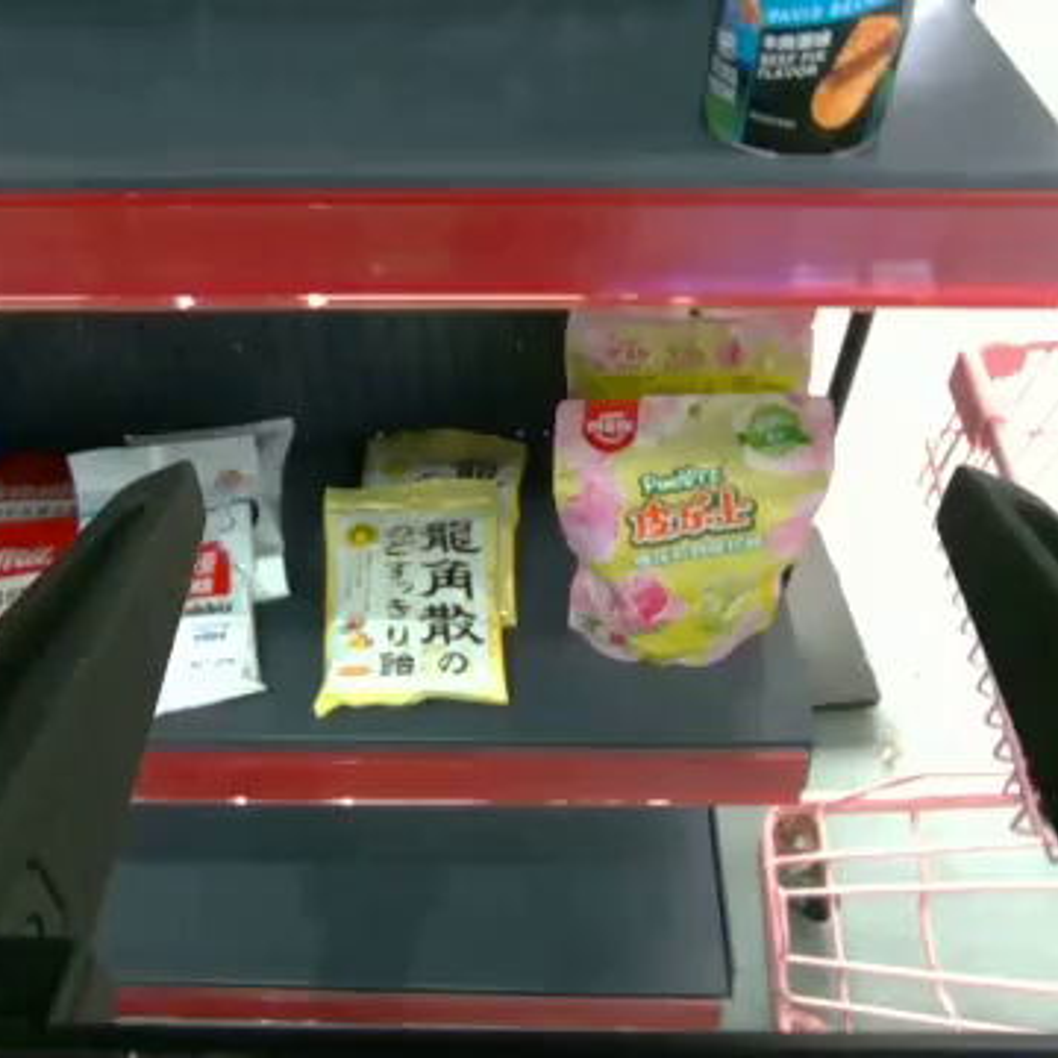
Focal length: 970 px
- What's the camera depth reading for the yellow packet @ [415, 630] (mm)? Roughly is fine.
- about 680 mm
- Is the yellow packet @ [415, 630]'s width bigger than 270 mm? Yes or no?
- no
